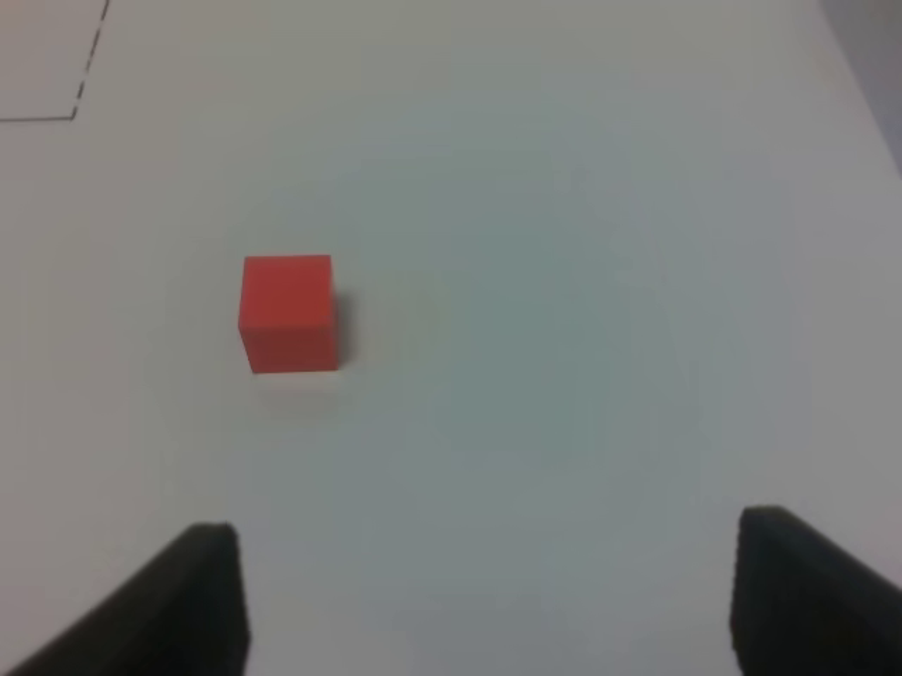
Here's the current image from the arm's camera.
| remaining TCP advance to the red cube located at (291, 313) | 25.8 centimetres |
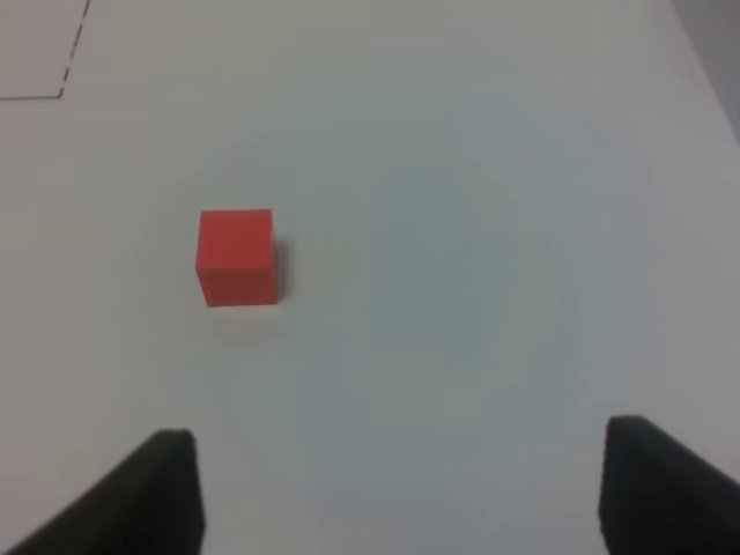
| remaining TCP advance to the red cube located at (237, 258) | 25.8 centimetres |
